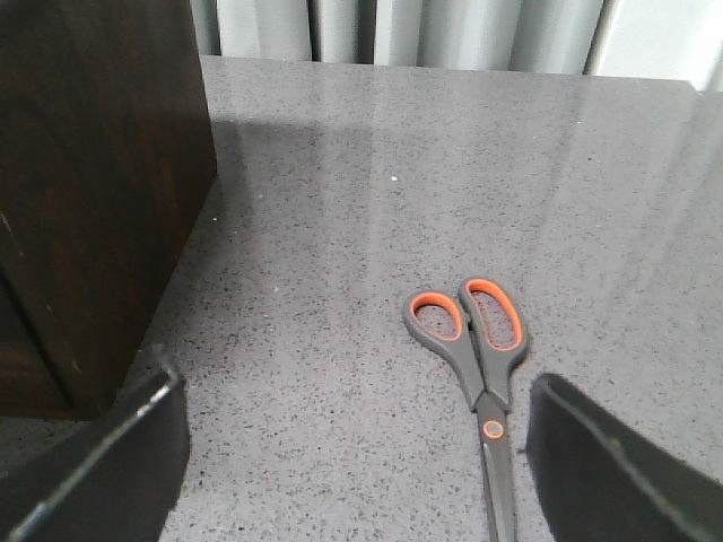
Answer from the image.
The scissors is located 8.9 inches from the end effector's fingertips.
